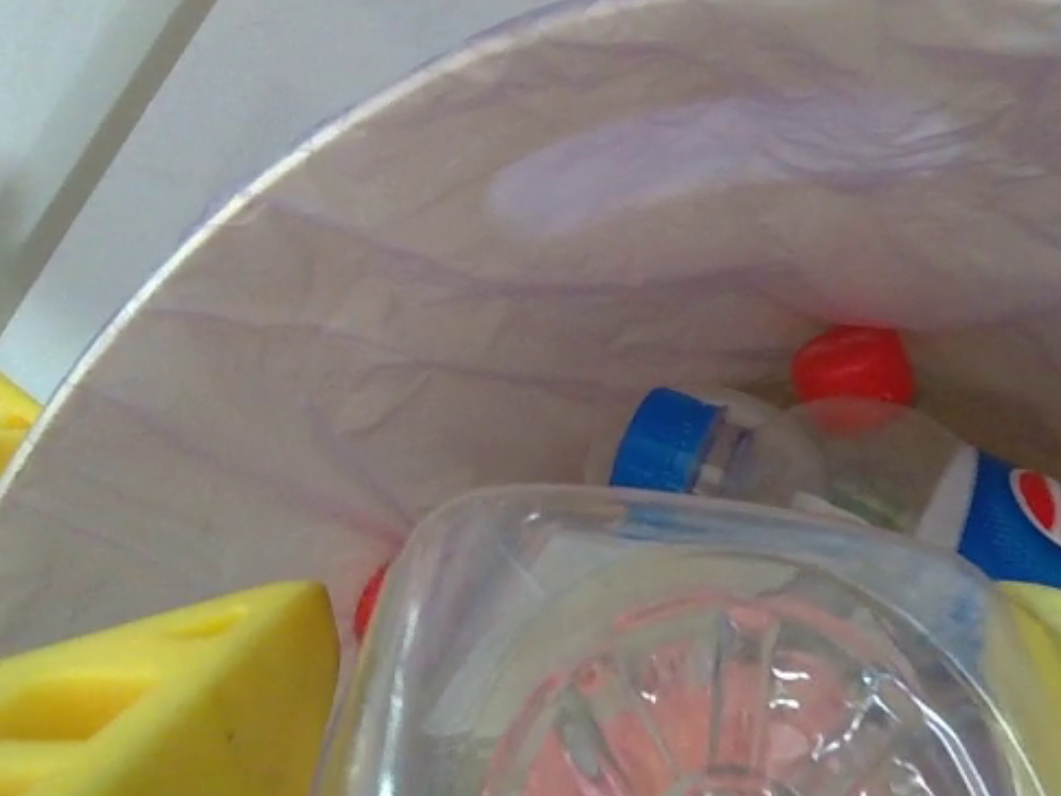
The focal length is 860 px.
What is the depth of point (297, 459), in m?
0.186
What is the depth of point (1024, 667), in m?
0.084
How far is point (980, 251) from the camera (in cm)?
16.6
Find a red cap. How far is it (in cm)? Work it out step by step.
Position in the image: (851, 360)
Opposite edges: (792, 364), (908, 366)
Size in the image = √((908 - 792)² + (366 - 364)²) = 116 px
Real size ≈ 3.0 cm
Distance = focal length × real size / size in the image = 860 × 3.0 / 116 = 22.2 cm
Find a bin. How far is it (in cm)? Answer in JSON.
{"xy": [1059, 163], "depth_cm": 13.1}
